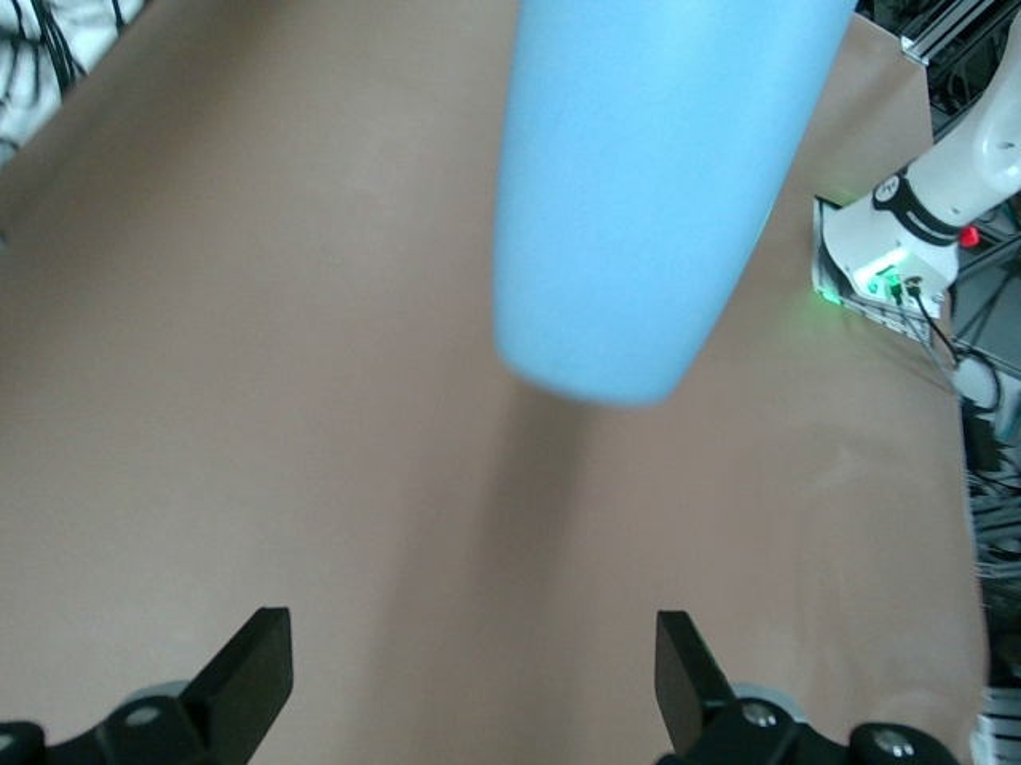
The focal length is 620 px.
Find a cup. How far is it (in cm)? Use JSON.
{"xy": [648, 192], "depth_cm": 20.0}
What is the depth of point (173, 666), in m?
0.488
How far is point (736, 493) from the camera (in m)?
0.726
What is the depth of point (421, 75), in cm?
82.4
